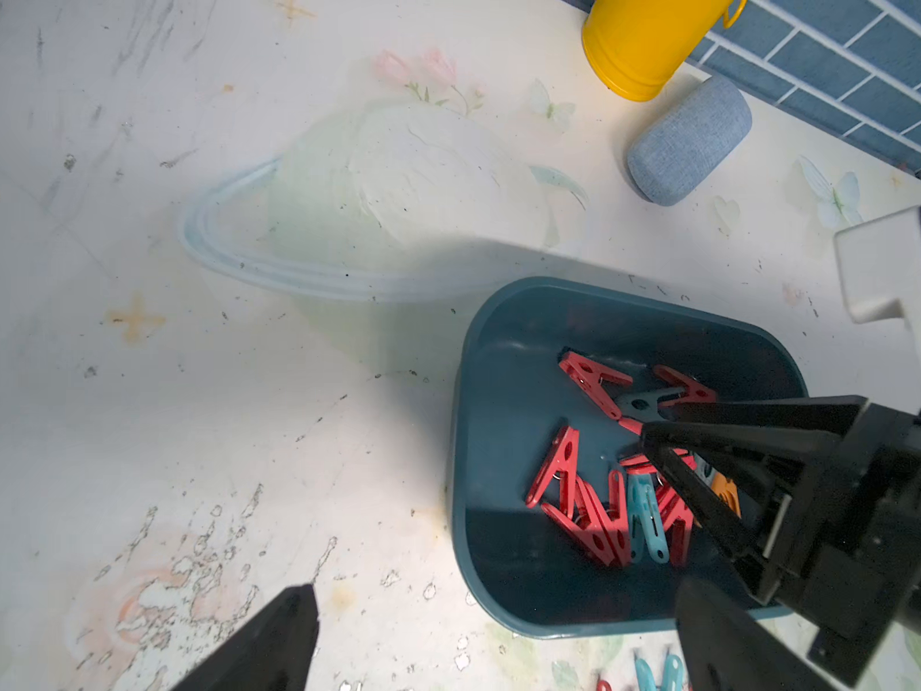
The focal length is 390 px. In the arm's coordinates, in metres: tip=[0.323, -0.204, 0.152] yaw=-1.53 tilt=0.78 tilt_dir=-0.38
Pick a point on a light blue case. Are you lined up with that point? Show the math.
Light blue case: pixel (688, 141)
Going straight down, the gripper lands at: (405, 517)
Gap right in the image: about 0.209 m
Gap up in the image: about 0.269 m
Image right, in the arm's axes = (cos(yaw), sin(yaw)) = (cos(-1.53), sin(-1.53)) = (0.041, -0.999)
Image up, in the arm's axes = (-sin(yaw), cos(yaw)) = (0.999, 0.041)
Move = gap right * image right + gap up * image up = 0.209 * (0.041, -0.999) + 0.269 * (0.999, 0.041) = (0.277, -0.198) m
New position = tip + move = (0.323, -0.204) + (0.277, -0.198) = (0.600, -0.402) m
Length of the move = sqrt(0.277^2 + (-0.198)^2) = 0.340 m
Lined up (within 0.02 m)? 0.340 >= 0.02, so no
